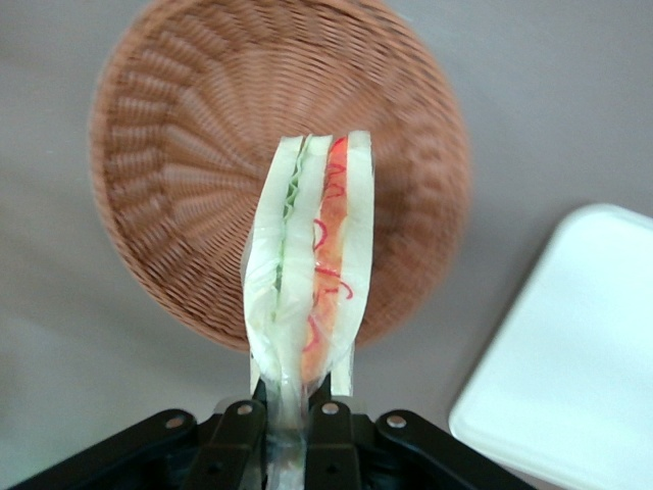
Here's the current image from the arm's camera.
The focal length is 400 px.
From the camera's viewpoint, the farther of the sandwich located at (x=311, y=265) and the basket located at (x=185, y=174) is the basket.
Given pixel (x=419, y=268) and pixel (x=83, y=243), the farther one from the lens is pixel (x=83, y=243).
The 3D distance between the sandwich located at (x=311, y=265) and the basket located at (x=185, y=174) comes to 10 in.
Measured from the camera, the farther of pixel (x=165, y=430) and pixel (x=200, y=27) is pixel (x=200, y=27).
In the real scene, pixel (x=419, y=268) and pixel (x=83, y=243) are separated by 13 in, point to point.
